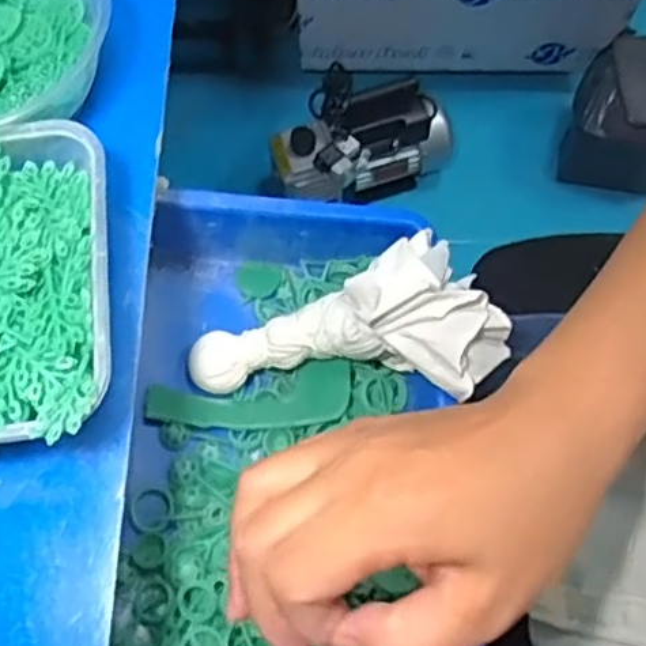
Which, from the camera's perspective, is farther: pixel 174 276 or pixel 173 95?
pixel 173 95

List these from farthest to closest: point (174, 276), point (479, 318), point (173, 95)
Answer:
point (173, 95), point (174, 276), point (479, 318)

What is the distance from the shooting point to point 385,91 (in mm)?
1057

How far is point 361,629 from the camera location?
26.6 centimetres

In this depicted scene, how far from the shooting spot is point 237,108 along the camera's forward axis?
4.286ft

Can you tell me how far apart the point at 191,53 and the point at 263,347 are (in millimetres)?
935

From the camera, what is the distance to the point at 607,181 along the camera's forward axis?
3.998 ft

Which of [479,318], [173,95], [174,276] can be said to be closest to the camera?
[479,318]

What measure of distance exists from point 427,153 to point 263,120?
30.8cm

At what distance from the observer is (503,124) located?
126.7 centimetres

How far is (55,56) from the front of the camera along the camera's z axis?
39.1cm

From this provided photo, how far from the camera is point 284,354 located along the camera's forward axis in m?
0.50

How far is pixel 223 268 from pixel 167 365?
0.08m

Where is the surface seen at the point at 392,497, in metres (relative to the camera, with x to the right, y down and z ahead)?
(0.021, 0.052, 0.254)

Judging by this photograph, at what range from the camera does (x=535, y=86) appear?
1267 millimetres

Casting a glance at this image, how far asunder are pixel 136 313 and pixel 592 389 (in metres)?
0.21

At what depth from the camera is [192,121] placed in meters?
1.31

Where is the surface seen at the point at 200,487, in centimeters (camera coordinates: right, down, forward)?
(-7.3, 9.4, 48.7)

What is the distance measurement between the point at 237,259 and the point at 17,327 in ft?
0.75

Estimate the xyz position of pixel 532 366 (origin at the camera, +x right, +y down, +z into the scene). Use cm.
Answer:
(7.9, 1.5, 30.4)

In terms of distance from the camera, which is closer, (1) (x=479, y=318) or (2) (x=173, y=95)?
(1) (x=479, y=318)

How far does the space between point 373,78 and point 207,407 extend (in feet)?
2.96
